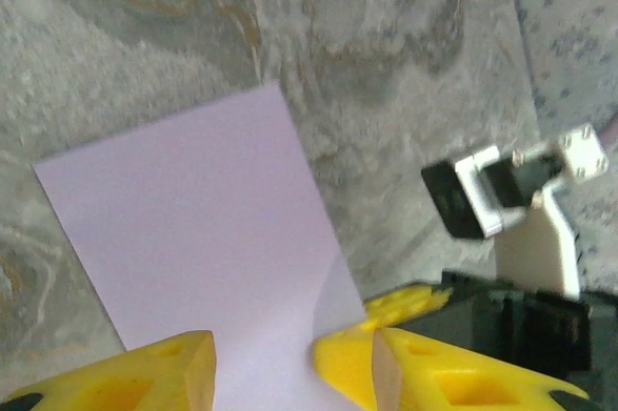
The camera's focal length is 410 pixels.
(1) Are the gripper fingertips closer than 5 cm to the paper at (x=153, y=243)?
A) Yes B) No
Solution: B)
